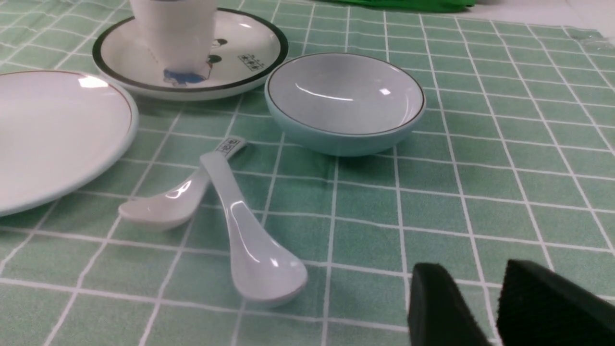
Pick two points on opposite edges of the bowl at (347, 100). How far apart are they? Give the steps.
Real span ≈ 12.2 cm
Edge pixels: (267, 104), (425, 104)
Span in pixels = 425 - 267 = 158 px
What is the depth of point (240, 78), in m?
0.427
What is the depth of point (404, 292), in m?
0.264
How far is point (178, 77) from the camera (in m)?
0.423
